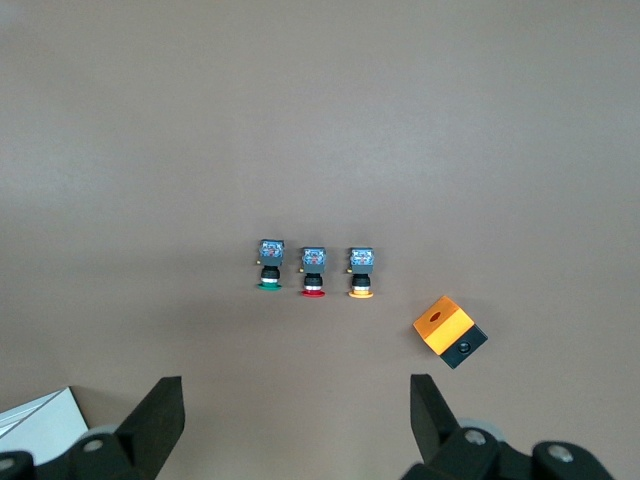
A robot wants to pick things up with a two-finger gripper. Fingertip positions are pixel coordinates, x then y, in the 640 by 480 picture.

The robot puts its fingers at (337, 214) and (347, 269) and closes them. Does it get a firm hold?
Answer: No

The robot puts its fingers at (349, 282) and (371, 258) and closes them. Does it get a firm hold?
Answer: No

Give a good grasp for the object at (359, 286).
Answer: [[343, 270], [376, 270]]

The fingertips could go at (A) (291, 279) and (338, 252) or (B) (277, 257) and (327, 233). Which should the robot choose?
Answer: A

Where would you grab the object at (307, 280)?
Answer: [[297, 269], [330, 270]]

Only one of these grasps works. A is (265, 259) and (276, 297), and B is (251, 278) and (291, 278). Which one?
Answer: B

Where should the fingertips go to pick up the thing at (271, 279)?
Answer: [[255, 262], [288, 264]]

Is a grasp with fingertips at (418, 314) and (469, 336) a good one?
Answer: No

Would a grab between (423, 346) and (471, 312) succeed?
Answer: Yes

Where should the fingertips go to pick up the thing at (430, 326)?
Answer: [[429, 352], [472, 313]]

